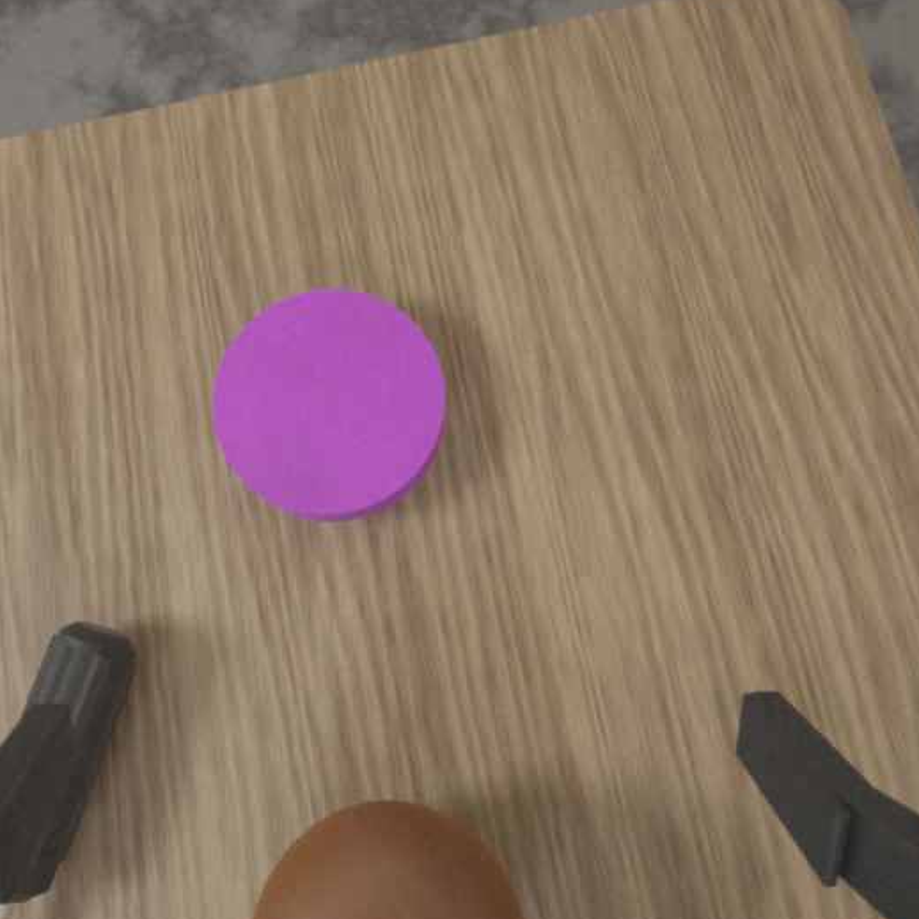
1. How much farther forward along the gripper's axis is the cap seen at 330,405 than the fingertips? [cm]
Looks like 9.2 centimetres.
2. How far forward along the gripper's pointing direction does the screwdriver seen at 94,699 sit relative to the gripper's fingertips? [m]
Roughly 0.057 metres.
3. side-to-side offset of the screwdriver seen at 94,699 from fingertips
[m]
Something like 0.070 metres left.
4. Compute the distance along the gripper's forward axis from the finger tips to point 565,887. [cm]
4.3 centimetres.
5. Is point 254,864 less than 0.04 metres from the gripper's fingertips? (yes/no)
no
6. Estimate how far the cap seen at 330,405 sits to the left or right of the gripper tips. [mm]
Roughly 15 millimetres left for the cap seen at 330,405.
